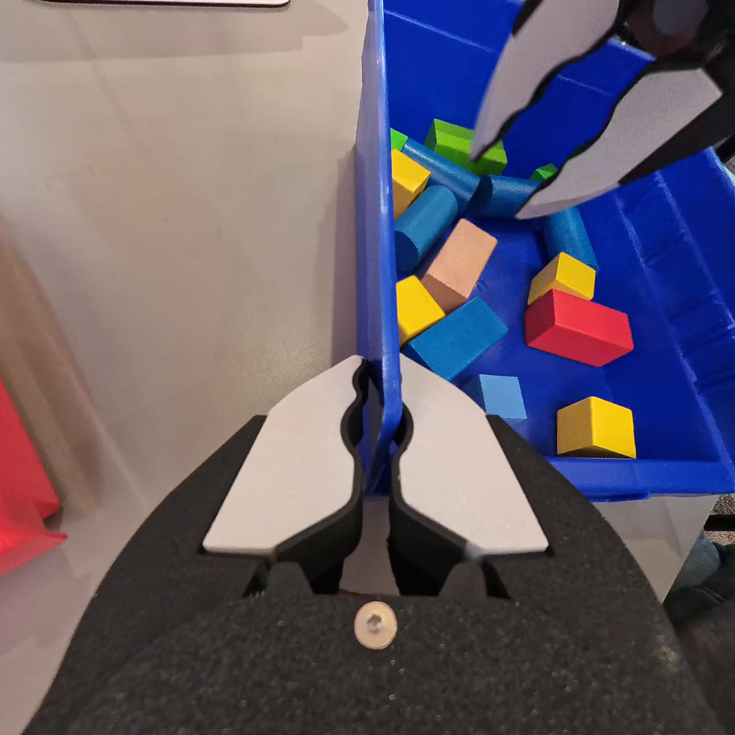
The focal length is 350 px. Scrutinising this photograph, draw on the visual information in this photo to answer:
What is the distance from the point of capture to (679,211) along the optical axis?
0.713 ft

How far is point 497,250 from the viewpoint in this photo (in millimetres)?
271

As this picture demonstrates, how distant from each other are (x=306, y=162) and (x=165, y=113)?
97mm

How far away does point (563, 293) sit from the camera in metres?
0.226

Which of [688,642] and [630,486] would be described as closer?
[630,486]

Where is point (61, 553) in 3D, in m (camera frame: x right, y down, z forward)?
(-0.120, 0.074, 0.138)

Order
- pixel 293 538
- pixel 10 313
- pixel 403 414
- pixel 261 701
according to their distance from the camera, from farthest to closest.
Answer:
pixel 10 313 → pixel 403 414 → pixel 293 538 → pixel 261 701

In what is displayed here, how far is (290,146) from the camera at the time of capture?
27.0 centimetres

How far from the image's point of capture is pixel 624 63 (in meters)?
0.244

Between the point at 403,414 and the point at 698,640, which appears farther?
the point at 698,640

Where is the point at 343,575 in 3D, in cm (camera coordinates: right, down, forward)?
(-1.1, 9.7, 15.6)

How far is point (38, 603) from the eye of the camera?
5.10 inches

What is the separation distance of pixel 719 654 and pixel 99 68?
56.6 centimetres

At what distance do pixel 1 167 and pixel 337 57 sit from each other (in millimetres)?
281

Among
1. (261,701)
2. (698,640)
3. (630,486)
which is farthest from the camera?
(698,640)

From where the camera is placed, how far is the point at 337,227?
247mm

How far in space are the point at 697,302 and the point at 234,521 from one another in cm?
26.6

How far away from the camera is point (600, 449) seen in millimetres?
183

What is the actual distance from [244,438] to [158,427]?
0.104m

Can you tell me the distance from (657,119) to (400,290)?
0.127 metres

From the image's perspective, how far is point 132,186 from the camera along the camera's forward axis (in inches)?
8.67

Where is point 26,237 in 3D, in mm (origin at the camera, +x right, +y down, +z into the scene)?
(-176, -67, 191)
